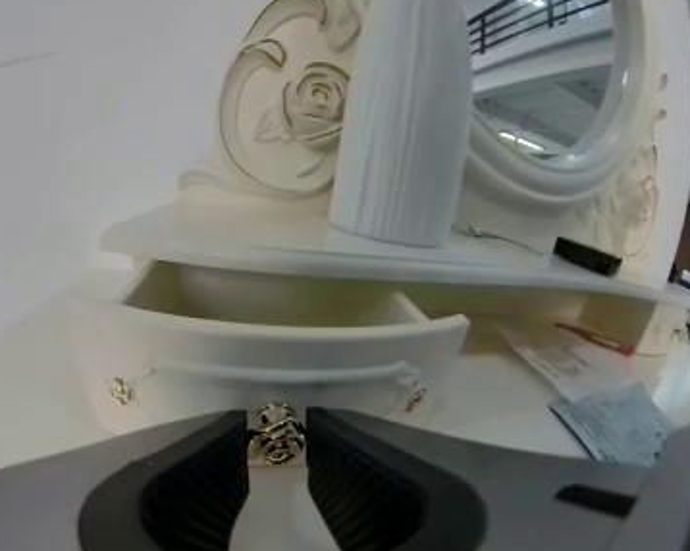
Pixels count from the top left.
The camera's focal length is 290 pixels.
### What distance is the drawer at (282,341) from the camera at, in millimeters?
approx. 99 millimeters

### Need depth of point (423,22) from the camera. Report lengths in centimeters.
approx. 14.8 centimeters

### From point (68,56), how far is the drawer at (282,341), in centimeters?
approx. 34.3 centimeters

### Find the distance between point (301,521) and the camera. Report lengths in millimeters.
approx. 96 millimeters

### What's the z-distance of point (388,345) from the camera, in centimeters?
approx. 11.6 centimeters

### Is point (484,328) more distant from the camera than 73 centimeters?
no

